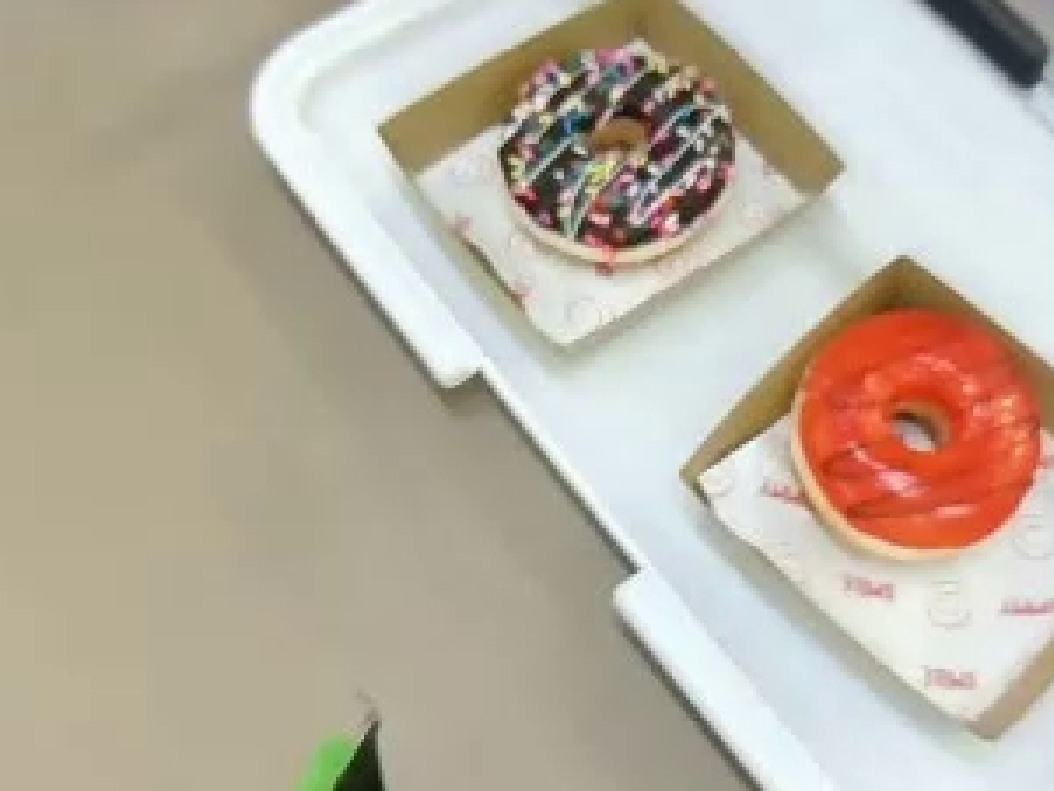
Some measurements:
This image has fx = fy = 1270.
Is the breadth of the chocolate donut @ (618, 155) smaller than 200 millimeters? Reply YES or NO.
YES.
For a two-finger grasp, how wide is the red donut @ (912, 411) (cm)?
8.8 centimeters.
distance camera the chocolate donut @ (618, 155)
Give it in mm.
508 millimeters.
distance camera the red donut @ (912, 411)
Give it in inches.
18.3 inches.
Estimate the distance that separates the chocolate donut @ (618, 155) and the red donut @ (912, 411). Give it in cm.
15.9 centimeters.
